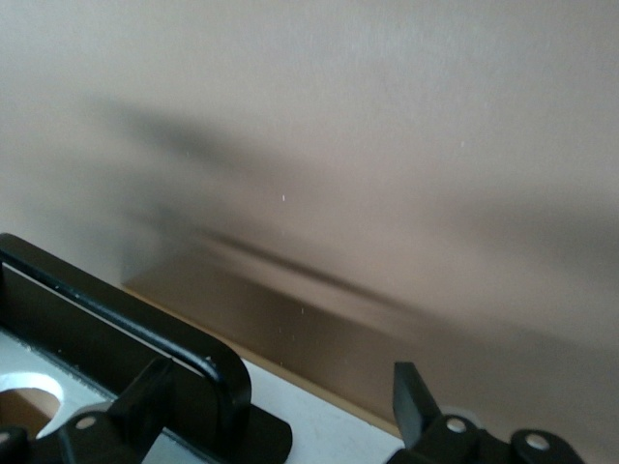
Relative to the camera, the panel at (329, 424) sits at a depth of twenty-seven centimetres.
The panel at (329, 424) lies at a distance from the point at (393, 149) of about twenty centimetres.
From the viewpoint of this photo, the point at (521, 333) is twenty-three centimetres away.
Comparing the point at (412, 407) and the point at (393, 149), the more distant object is the point at (393, 149).
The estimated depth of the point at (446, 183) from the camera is twenty-three centimetres.
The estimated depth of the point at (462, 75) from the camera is twenty-one centimetres.
